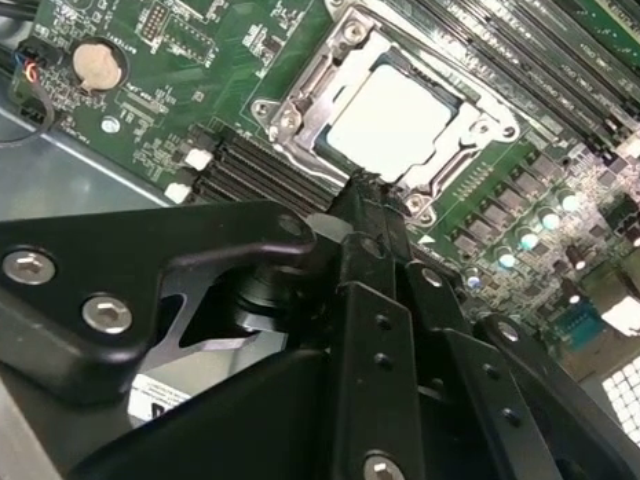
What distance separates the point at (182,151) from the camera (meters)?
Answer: Depth: 0.252 meters.
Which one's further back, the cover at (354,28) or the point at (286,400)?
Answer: The cover at (354,28) is farther.
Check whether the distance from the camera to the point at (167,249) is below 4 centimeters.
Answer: no
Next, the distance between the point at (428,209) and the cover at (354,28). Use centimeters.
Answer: I get 9.3 centimeters.
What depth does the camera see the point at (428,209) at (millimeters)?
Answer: Depth: 262 millimeters.
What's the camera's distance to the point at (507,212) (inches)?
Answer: The depth is 10.3 inches.
